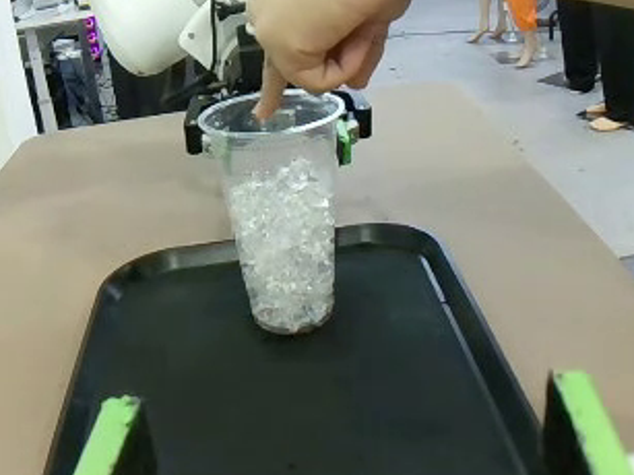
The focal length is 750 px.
depth at the spot at pixel (618,50) - 3066 millimeters.
viewer distance to the spot at pixel (98,271) - 599 millimeters.
nearer item, the spot at pixel (89,62) vs the spot at pixel (199,32) - The spot at pixel (199,32).
viewer distance to the spot at pixel (44,149) - 911 millimeters.
